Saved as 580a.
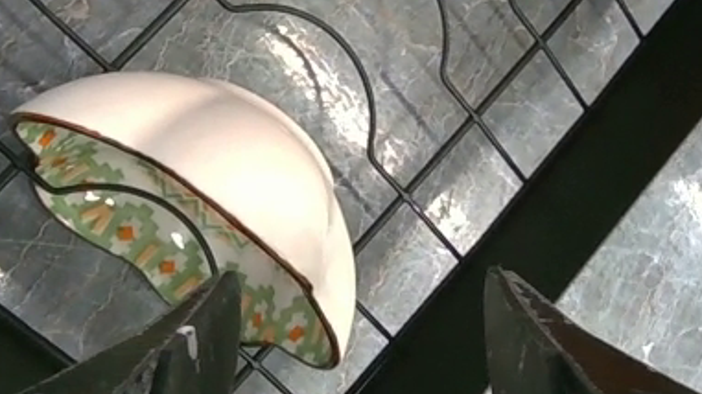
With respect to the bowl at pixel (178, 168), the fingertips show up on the right side of the frame.
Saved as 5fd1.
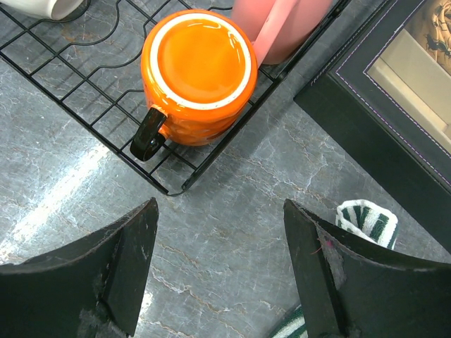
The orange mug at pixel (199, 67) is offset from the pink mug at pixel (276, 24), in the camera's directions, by 5.7 cm to the left, 3.9 cm down and 1.7 cm back.
